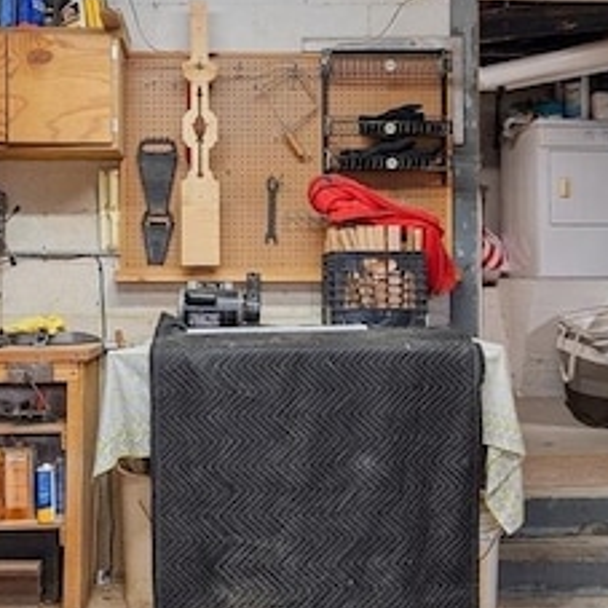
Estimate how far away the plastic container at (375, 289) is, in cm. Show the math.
Edge pixels: (321, 289), (427, 289)
Physical size ≈ 40.5 cm
Size in pixels = 427 - 321 = 106 px
Focal length ≈ 940 px
Distance = focal length × physical size / size in pixels = 940 × 40.5 / 106 = 359.2 cm
